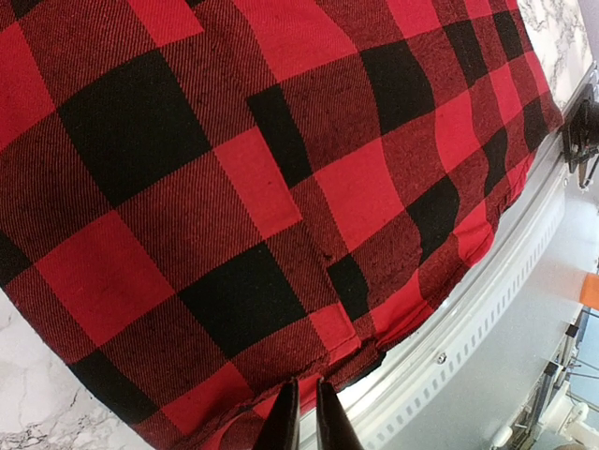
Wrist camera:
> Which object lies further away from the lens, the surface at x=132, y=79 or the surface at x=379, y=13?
The surface at x=379, y=13
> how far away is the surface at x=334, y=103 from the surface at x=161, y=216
0.079 m
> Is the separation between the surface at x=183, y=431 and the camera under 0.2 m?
Yes
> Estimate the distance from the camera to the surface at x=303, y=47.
0.108 m
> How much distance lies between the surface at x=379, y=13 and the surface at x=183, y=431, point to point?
0.214 m
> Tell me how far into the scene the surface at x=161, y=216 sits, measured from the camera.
0.101 m
